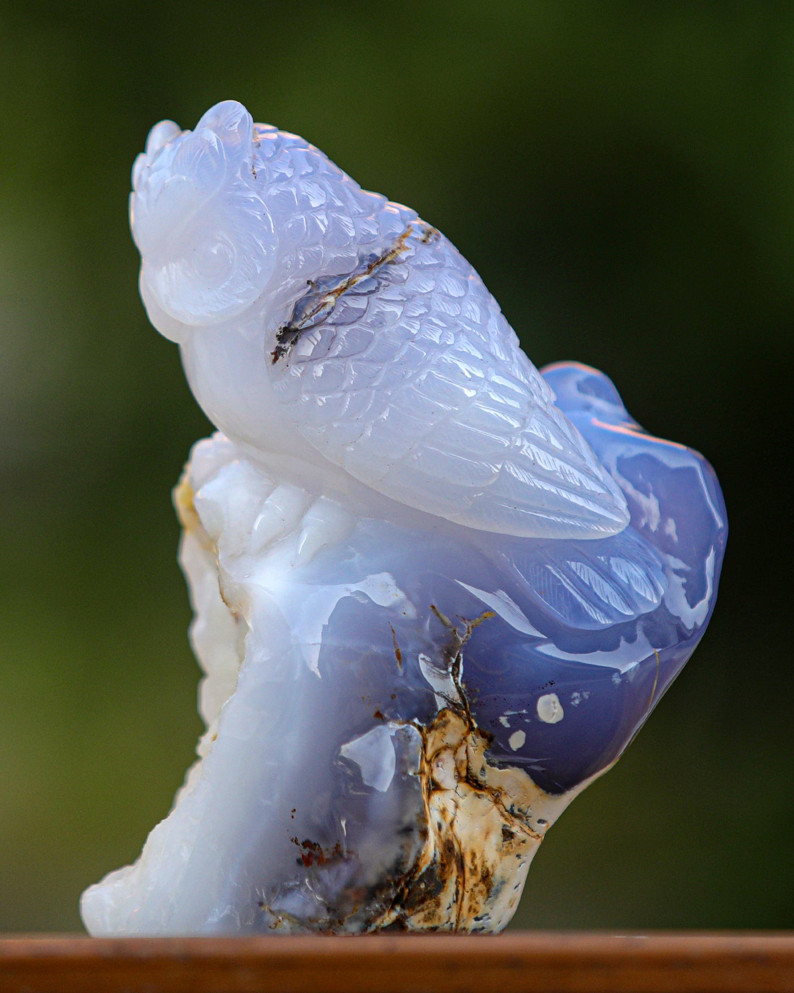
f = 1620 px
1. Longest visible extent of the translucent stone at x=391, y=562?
approx. 7.8 centimeters
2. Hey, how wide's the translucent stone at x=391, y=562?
approx. 5.3 centimeters
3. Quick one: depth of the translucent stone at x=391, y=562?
approx. 16.0 centimeters
